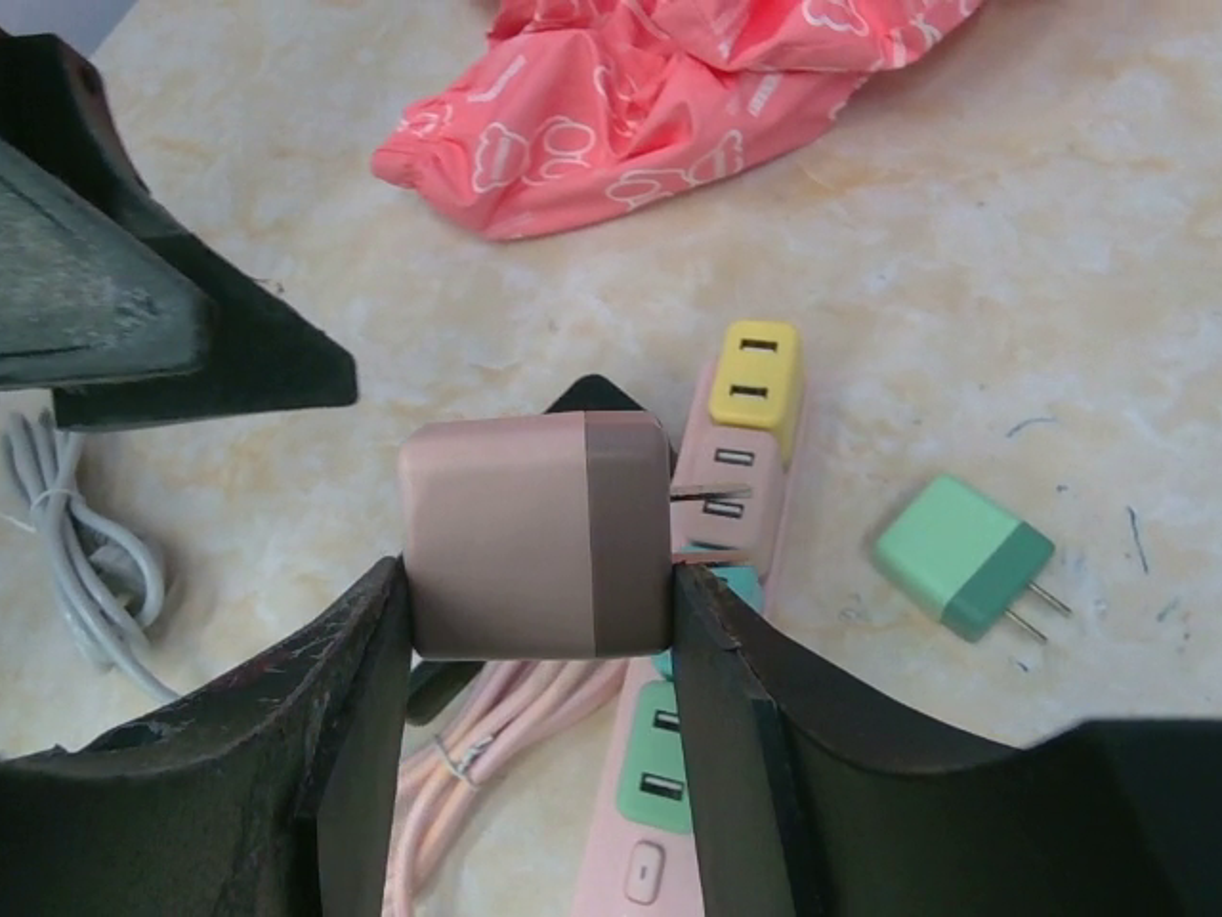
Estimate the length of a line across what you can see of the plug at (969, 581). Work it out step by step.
Physical size ≈ 4.4 cm
Opposite edges: (942, 621), (1015, 516)
Apparent size = sqrt((1015 - 942)^2 + (621 - 516)^2) = 128 px
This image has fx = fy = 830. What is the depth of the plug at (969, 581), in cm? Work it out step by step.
Depth = focal length * physical size / apparent size = 830 * 4.4 / 128 = 28.5 cm
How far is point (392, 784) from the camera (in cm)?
11.9
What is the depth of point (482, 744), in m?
0.299
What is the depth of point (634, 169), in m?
0.376
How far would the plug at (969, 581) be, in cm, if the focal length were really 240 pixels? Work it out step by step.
Depth = focal length * physical size / apparent size = 240 * 4.4 / 128 = 8.2 cm
